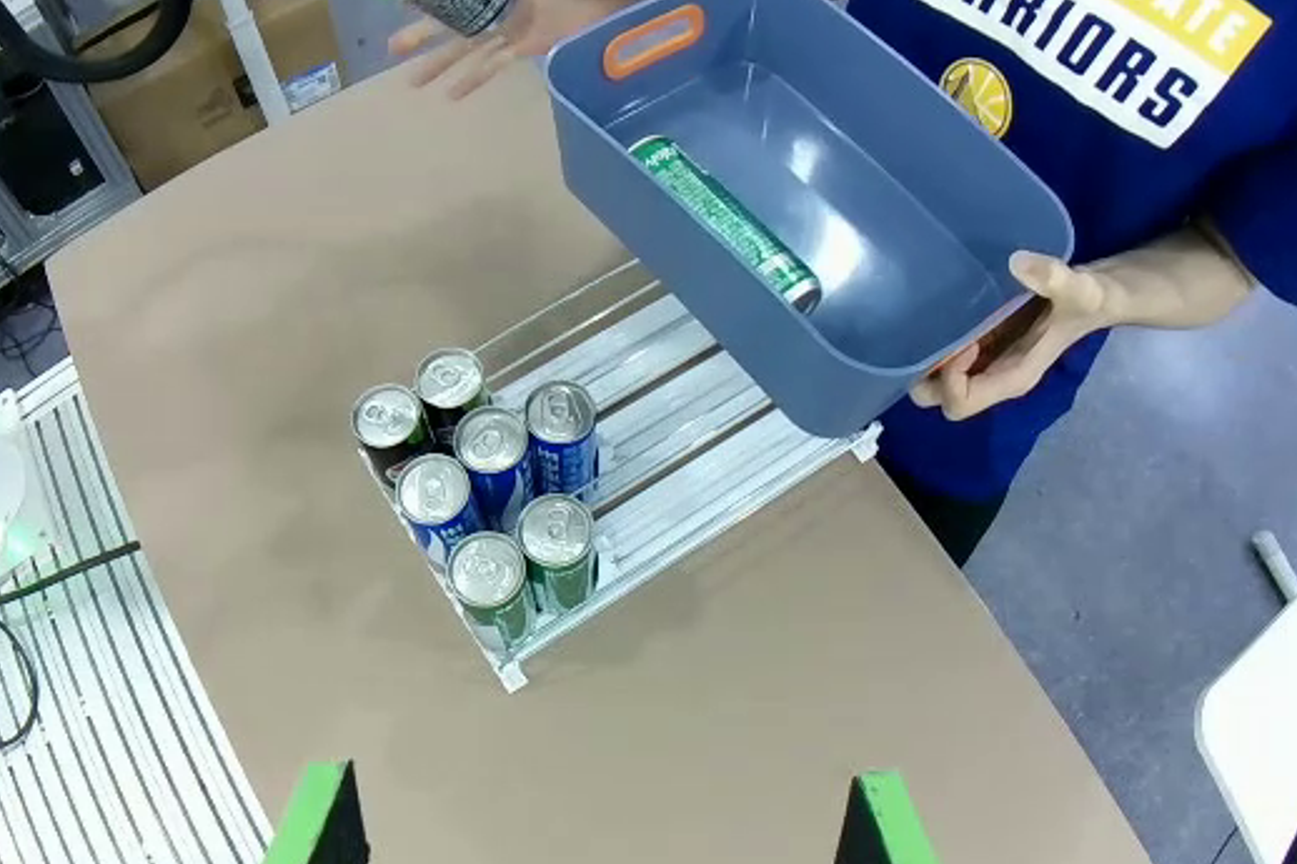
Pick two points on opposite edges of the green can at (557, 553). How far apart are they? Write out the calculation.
Real size ≈ 4.5 cm
Edge pixels: (526, 557), (593, 549)
Apparent size = √((593 - 526)² + (557 - 549)²) = 67 px
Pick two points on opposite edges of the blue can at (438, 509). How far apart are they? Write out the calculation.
Real size ≈ 4.6 cm
Edge pixels: (411, 523), (472, 493)
Apparent size = √((472 - 411)² + (523 - 493)²) = 68 px
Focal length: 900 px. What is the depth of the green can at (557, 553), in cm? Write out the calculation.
Distance = focal length · real size / apparent size = 900 · 4.5 / 67 = 60.4 cm
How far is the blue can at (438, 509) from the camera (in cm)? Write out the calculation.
Distance = focal length · real size / apparent size = 900 · 4.6 / 68 = 60.9 cm
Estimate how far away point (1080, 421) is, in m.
1.782
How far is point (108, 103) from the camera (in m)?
1.676
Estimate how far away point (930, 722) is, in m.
0.685
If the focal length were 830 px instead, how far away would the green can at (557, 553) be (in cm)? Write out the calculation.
Distance = focal length · real size / apparent size = 830 · 4.5 / 67 = 55.7 cm
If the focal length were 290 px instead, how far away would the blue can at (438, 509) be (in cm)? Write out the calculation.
Distance = focal length · real size / apparent size = 290 · 4.6 / 68 = 19.6 cm
